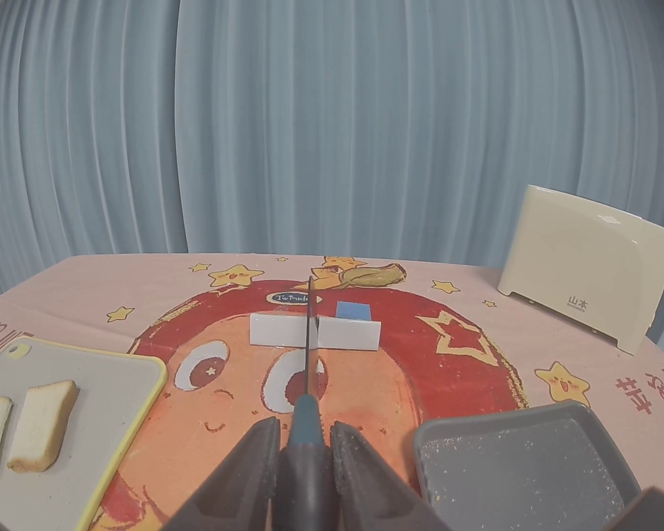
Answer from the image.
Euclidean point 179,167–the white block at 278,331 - 88.1 cm.
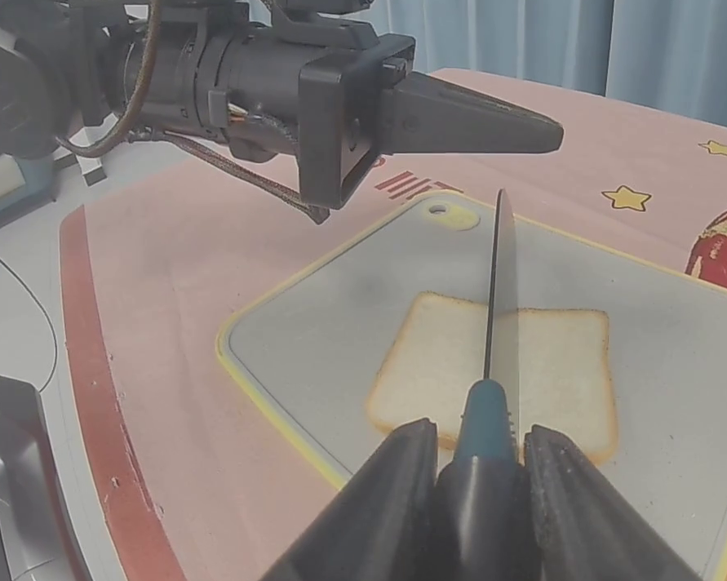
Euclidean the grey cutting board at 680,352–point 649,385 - 2.7 cm.
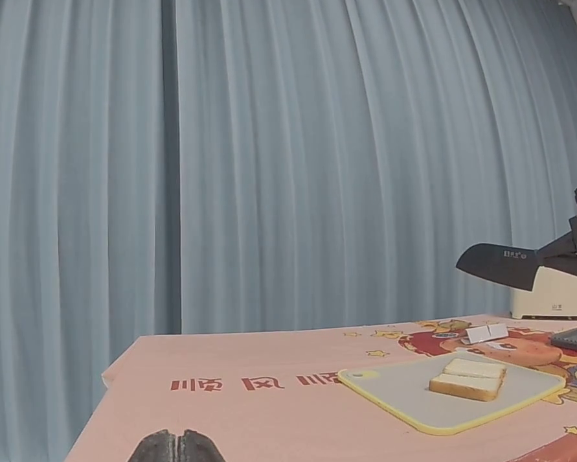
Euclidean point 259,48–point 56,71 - 85.4 cm.
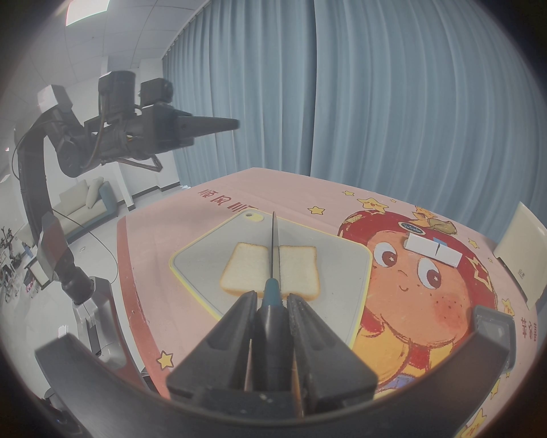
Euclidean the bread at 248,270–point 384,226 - 27.2 cm.
